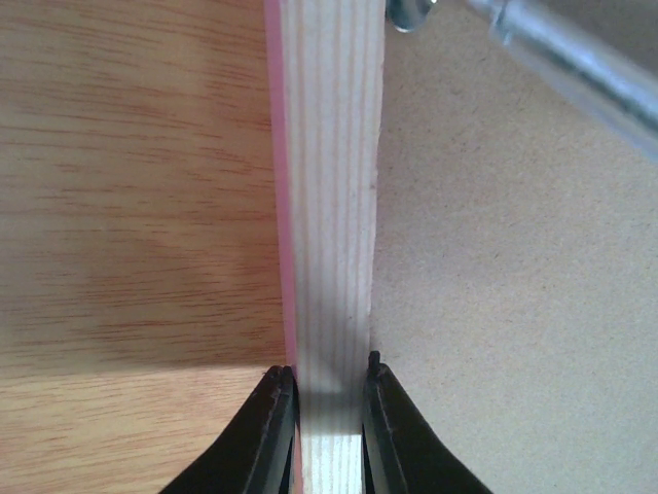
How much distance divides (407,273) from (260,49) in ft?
0.19

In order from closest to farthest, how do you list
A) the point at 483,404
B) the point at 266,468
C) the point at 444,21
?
the point at 266,468 < the point at 444,21 < the point at 483,404

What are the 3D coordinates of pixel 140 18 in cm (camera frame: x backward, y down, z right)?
(-6.6, -3.7, -3.1)

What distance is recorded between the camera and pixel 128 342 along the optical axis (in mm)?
91

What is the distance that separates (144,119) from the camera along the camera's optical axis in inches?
2.87

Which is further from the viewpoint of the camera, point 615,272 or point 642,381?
point 642,381

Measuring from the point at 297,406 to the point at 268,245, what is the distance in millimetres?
34

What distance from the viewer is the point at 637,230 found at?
103mm

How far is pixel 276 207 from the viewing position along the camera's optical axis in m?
0.09

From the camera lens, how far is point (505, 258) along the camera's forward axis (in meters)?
0.10

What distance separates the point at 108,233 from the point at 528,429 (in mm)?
136

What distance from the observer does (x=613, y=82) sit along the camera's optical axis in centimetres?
8.5

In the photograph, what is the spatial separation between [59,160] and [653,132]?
123mm

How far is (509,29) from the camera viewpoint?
0.254ft

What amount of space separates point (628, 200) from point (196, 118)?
0.338 ft

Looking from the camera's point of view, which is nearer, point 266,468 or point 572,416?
point 266,468

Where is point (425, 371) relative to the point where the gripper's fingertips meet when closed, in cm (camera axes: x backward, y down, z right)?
(-1.7, 0.2, 2.7)

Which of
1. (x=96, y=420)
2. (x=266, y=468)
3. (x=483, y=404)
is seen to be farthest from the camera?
(x=483, y=404)

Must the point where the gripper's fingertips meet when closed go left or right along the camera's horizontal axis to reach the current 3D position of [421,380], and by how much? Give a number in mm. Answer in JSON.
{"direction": "right", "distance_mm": 26}

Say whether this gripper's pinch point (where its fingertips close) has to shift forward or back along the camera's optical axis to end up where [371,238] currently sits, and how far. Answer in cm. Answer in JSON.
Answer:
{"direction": "back", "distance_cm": 2.4}

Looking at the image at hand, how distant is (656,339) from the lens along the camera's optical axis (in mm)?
122

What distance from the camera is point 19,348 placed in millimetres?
86

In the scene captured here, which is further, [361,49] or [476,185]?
[476,185]

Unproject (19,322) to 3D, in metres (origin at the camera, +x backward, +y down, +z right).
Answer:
(-0.083, 0.016, -0.064)

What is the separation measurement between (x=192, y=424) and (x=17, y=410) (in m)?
0.04

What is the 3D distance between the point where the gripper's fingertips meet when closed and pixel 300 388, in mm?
16

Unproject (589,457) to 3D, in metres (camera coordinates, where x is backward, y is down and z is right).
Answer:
(-0.143, 0.076, 0.094)
